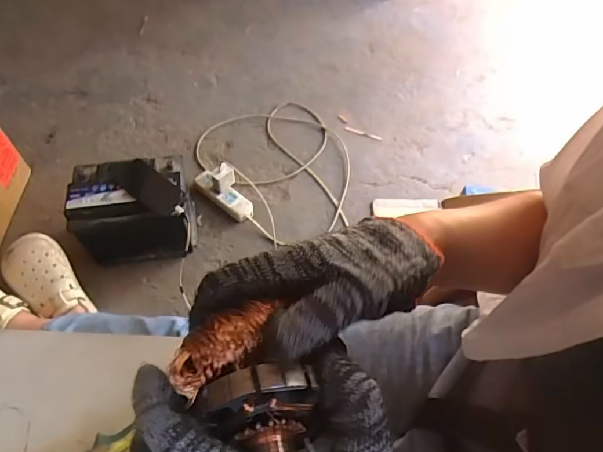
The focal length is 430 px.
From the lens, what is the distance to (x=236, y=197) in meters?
1.064

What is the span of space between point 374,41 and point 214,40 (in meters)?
0.534

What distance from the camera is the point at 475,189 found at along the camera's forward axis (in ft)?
3.373

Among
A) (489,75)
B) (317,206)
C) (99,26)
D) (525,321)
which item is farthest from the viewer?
(99,26)

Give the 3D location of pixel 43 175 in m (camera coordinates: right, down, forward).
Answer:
(-0.670, -0.130, 1.122)

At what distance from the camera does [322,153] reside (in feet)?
3.859

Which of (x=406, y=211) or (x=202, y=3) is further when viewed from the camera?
(x=202, y=3)

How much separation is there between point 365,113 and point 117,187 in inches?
28.66

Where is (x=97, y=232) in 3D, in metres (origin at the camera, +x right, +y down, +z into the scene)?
(-0.417, 0.014, 0.880)

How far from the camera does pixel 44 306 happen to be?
793 mm

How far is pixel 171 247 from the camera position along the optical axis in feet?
3.208

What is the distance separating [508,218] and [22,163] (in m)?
1.156

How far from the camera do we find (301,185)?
3.695 feet

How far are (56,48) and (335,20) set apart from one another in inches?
38.24

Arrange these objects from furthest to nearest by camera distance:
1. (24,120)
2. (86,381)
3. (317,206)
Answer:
(24,120)
(317,206)
(86,381)

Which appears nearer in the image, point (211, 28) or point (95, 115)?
point (95, 115)

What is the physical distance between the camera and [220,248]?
3.350 ft

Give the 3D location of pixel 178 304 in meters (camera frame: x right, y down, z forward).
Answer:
(-0.269, 0.171, 0.942)

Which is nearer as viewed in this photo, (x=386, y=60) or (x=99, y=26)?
(x=386, y=60)

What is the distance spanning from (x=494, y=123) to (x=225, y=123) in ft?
2.571

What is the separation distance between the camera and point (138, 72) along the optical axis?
1.376 meters

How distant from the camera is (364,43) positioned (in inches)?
56.39

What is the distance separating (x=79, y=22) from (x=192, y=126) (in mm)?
718
